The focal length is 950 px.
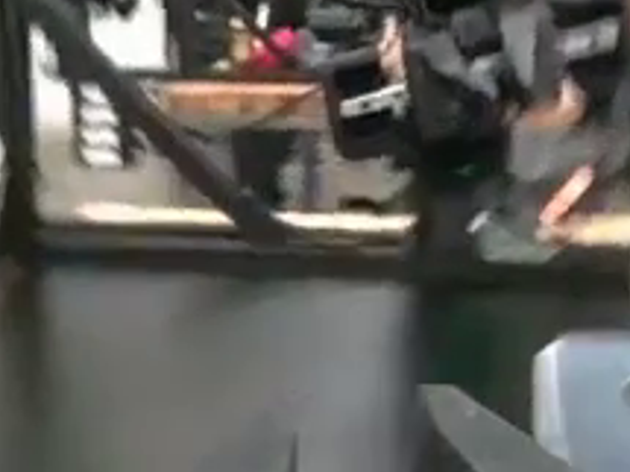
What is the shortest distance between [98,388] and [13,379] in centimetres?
5.8

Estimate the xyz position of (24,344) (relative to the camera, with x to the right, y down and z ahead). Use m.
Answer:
(-0.194, 0.072, 0.624)

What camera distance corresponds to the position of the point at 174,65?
2100 mm

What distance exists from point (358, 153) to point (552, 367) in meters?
0.228

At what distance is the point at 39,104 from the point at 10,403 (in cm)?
34.6

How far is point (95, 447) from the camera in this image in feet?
1.606

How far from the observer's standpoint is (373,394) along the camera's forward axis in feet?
1.809

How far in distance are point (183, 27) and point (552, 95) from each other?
1821 mm

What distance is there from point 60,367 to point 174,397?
87 mm

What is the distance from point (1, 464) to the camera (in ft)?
1.551

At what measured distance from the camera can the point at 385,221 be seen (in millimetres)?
823

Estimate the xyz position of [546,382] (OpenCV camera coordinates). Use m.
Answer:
(0.098, 0.062, 0.406)

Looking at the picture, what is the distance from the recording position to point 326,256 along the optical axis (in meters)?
0.793

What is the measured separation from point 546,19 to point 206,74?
151.1 cm

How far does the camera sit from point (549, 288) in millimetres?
728

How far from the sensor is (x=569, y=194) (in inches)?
31.84

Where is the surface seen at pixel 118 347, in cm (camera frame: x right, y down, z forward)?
(-12.9, 7.3, 61.7)

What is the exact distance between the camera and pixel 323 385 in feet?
1.838
